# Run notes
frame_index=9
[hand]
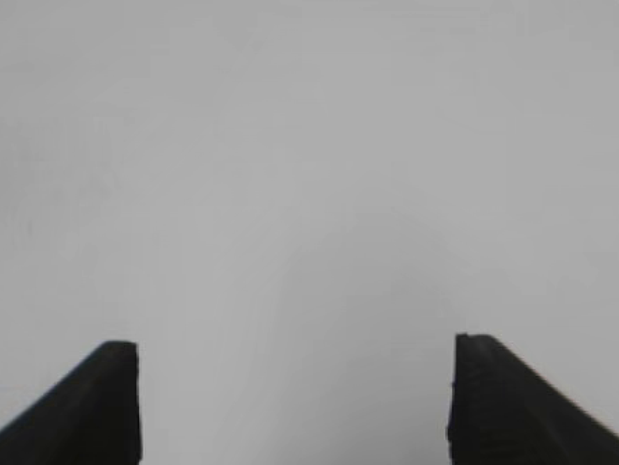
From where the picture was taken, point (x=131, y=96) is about 501mm away.
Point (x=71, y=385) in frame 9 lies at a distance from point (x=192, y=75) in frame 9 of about 443mm.
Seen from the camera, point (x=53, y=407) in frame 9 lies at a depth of 92mm.
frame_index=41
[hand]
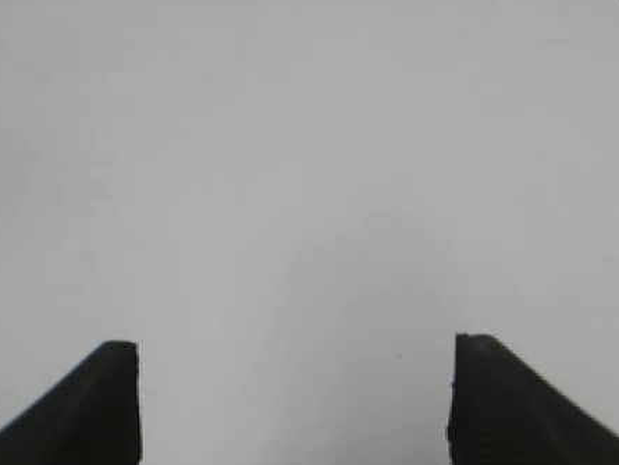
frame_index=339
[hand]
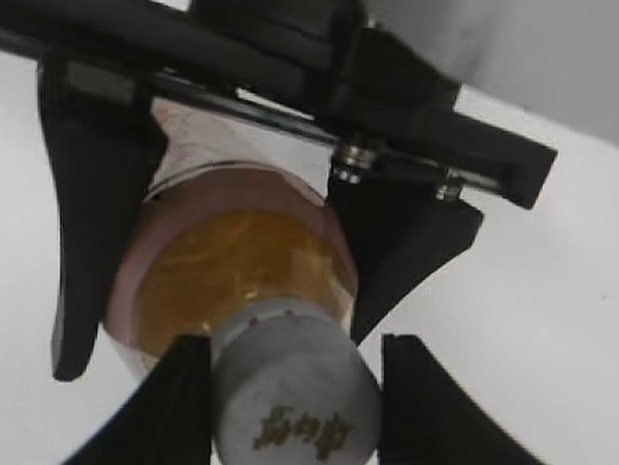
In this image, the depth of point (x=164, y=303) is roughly 144mm.
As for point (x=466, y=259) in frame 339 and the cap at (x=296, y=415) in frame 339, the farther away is point (x=466, y=259) in frame 339.
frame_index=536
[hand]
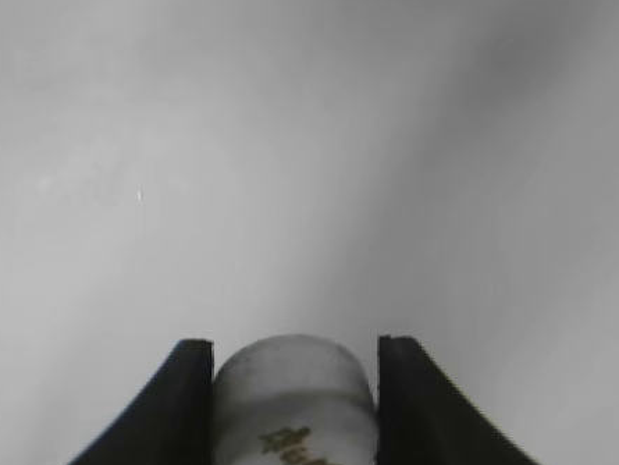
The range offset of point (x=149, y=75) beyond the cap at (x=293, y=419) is 131mm.
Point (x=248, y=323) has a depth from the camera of 277mm.
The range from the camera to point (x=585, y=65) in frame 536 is 246mm.
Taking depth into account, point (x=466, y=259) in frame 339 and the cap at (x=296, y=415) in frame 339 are 280mm apart.
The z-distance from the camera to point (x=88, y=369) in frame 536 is 281mm.
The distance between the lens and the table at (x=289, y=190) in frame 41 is 452mm.
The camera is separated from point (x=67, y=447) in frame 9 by 86mm.
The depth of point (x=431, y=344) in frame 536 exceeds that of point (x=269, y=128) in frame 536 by 38mm.
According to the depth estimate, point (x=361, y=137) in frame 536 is 251mm from the camera.
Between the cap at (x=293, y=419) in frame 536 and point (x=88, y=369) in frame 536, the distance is 196mm.
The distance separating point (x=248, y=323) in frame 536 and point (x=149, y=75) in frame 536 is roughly 104mm.
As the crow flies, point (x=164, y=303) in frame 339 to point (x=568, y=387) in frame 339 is 336mm.
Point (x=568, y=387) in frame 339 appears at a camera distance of 412mm.
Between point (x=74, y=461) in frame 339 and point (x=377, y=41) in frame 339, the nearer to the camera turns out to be point (x=74, y=461) in frame 339.
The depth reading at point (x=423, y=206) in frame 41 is 446mm.
